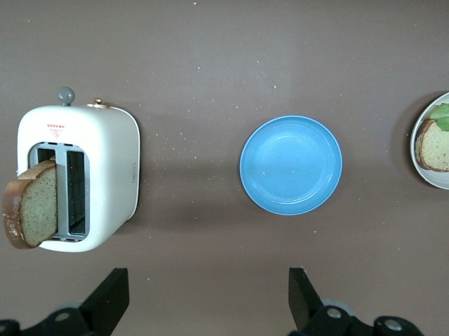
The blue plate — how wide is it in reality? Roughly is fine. 20 centimeters
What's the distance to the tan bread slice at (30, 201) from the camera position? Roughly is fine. 34 centimeters
